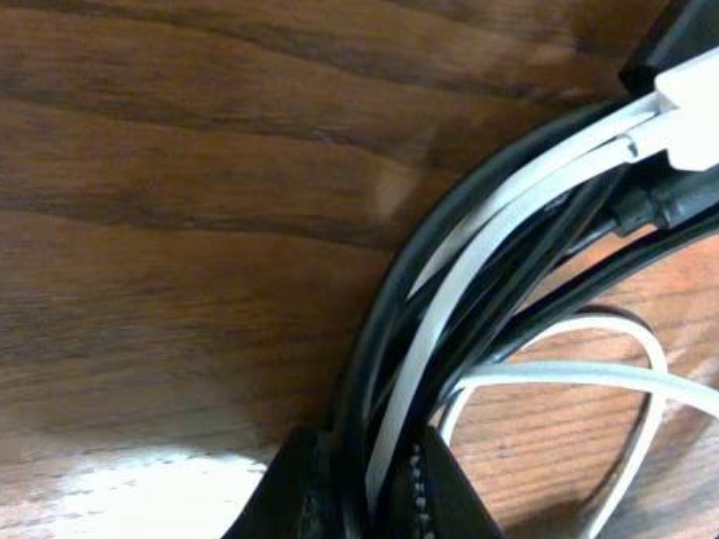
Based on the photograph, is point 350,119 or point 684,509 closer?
point 350,119

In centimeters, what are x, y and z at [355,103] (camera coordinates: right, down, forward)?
(-0.1, -2.4, 7.6)

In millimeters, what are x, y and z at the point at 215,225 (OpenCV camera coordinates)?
(-21, -6, 76)

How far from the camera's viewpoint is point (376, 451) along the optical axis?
8.6 cm

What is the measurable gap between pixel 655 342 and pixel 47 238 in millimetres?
119

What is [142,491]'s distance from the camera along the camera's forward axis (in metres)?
0.087

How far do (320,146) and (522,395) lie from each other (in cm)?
6.8

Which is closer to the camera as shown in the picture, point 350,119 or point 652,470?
point 350,119

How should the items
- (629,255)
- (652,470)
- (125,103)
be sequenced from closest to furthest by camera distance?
(125,103)
(629,255)
(652,470)

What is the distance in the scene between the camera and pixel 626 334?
0.368 ft

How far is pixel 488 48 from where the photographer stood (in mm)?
80

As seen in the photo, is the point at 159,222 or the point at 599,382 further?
the point at 599,382

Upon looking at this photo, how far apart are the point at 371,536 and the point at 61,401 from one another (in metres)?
0.054

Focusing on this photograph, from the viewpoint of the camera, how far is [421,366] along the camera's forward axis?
0.084 metres

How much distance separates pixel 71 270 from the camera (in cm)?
7.2

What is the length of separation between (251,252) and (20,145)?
0.105 ft

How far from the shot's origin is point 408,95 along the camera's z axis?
0.078m

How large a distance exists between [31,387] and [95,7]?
2.07 inches

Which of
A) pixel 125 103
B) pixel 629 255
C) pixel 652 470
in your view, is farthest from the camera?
pixel 652 470

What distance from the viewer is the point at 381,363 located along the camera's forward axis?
0.278 ft

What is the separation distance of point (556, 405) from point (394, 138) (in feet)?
0.233

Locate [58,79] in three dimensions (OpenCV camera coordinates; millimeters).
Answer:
(-37, -23, 64)

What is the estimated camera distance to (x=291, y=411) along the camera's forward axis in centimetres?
9.1
